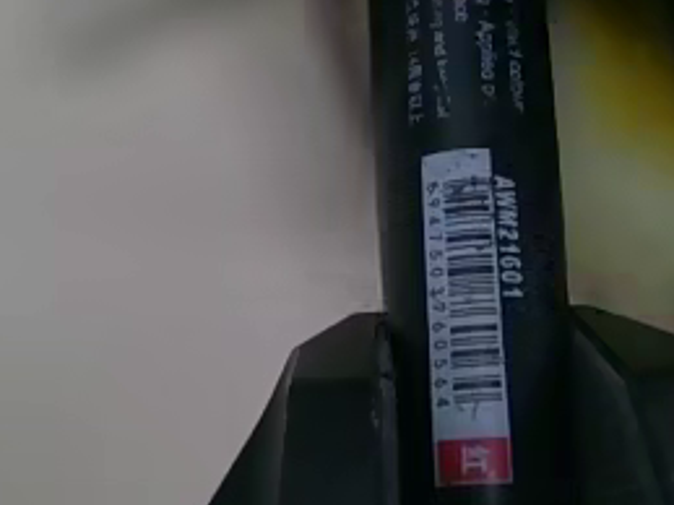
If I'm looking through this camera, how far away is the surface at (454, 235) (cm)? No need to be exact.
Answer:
9 centimetres
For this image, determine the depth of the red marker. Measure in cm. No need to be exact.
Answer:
10 centimetres
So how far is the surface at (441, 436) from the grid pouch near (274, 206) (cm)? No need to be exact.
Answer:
can't see any grid pouch
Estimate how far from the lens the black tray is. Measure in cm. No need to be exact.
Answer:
no black tray visible
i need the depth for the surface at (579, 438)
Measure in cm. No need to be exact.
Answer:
9 centimetres
